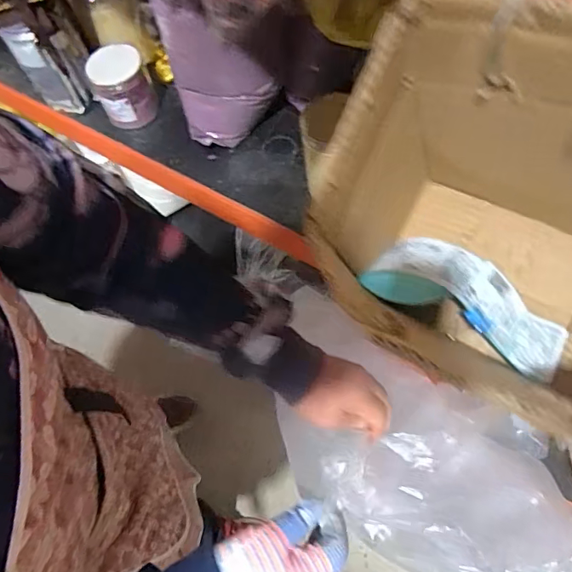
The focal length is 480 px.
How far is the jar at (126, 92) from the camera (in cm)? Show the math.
Edges: (104, 46), (140, 128)
Real span ≈ 14.2 cm
Span in the image = √((140 − 104)² + (128 − 46)²) = 90 px
Distance from the camera = focal length × real span / span in the image = 480 × 14.2 / 90 = 75.7 cm
